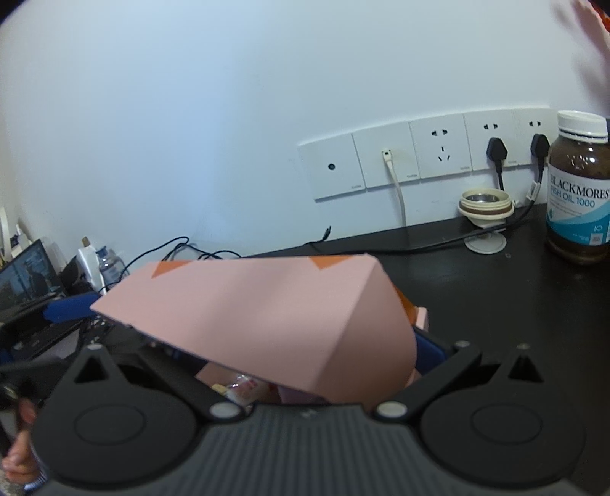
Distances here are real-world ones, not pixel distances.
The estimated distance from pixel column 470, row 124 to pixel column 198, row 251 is 54.9cm.
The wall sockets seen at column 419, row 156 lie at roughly 37.1cm from the camera.
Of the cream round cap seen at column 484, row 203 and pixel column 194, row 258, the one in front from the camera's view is the cream round cap seen at column 484, row 203.
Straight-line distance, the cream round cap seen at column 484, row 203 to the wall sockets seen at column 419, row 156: 11.7cm.
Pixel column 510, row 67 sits 26.0cm from the camera.
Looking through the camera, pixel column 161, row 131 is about 44.2cm away.
